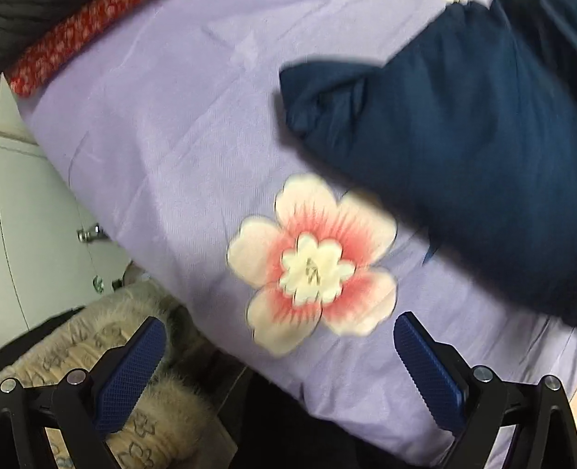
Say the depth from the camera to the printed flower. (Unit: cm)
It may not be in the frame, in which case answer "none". Roughly 25.8 centimeters.
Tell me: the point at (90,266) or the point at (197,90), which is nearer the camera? The point at (197,90).
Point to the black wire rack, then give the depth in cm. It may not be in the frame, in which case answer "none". none
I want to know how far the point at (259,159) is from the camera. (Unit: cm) Roughly 25.8 centimeters.
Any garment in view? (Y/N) Y.
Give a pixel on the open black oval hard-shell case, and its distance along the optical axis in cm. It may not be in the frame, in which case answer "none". none
